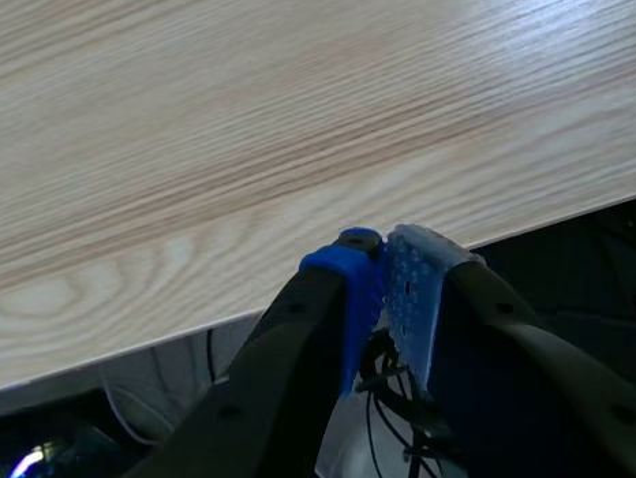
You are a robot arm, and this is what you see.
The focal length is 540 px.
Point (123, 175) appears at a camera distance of 8.2in.
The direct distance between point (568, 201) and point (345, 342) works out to 3.9in.
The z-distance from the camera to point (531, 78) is 6.9in.
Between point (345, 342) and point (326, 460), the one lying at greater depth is point (326, 460).
